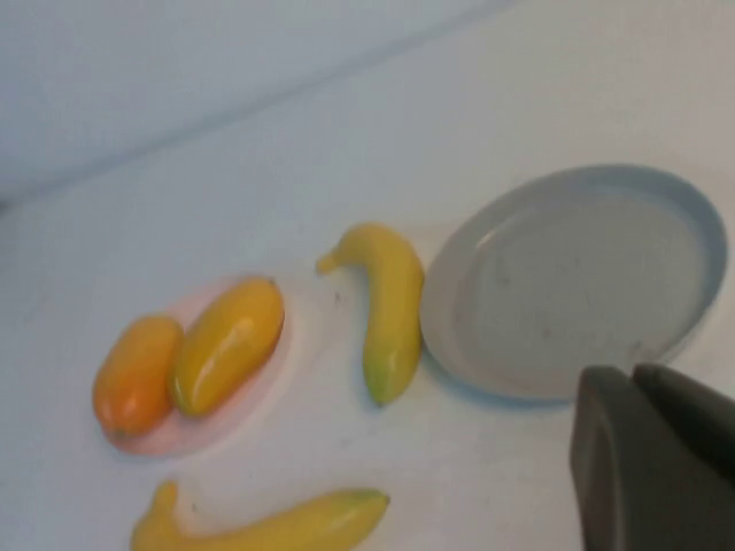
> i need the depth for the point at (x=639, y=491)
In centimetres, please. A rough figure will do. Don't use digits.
eight centimetres
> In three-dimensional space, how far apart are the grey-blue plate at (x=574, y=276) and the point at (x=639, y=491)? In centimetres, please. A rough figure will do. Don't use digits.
thirty-nine centimetres
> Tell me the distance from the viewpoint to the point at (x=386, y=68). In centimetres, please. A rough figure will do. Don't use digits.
eighty-three centimetres
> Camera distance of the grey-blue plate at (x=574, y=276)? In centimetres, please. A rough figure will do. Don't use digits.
forty-five centimetres
